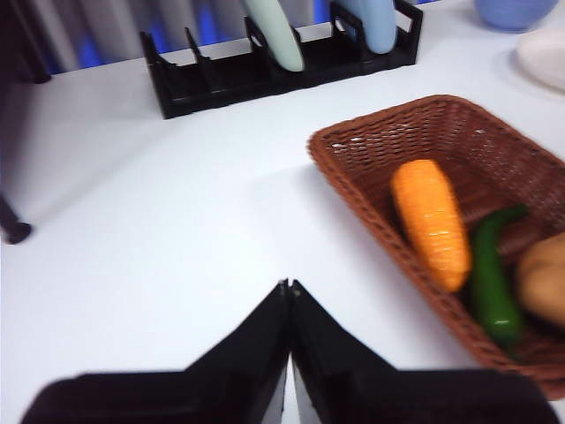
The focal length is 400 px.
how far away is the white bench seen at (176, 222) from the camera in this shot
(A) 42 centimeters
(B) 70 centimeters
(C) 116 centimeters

A

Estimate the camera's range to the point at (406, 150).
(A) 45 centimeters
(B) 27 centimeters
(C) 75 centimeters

A

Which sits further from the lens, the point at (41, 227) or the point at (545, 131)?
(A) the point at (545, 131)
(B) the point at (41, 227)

A

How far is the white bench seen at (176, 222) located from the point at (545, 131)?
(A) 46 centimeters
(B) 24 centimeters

A

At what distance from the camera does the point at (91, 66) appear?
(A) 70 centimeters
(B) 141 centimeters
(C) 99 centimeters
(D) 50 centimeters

A

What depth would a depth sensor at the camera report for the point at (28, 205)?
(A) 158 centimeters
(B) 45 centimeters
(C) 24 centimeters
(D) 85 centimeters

B

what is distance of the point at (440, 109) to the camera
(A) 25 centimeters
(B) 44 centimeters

B

